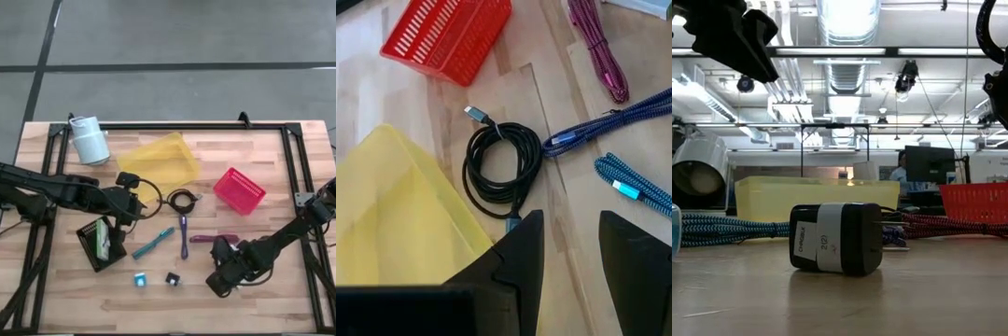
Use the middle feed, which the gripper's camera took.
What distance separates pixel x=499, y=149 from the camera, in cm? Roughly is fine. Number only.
34
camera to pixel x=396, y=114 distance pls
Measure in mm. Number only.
431
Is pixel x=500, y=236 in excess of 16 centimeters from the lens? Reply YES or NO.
YES.
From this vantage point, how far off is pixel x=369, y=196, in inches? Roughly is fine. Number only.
15
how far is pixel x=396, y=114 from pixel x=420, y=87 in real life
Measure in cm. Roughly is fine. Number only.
5
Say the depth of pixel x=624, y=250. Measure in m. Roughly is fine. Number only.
0.08
